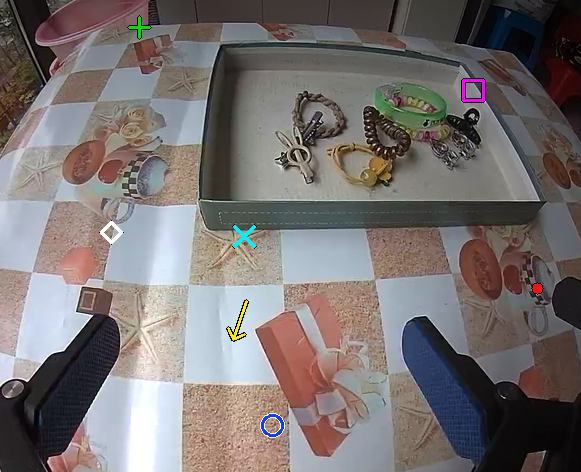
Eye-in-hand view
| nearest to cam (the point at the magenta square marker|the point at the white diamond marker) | point at the white diamond marker |
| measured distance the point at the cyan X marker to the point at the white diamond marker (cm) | 10.0 |
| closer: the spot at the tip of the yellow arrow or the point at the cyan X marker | spot at the tip of the yellow arrow |
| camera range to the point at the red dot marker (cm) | 23.1 |
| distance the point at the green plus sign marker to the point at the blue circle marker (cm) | 50.9 |
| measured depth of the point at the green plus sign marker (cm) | 38.7 |
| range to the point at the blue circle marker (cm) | 17.6 |
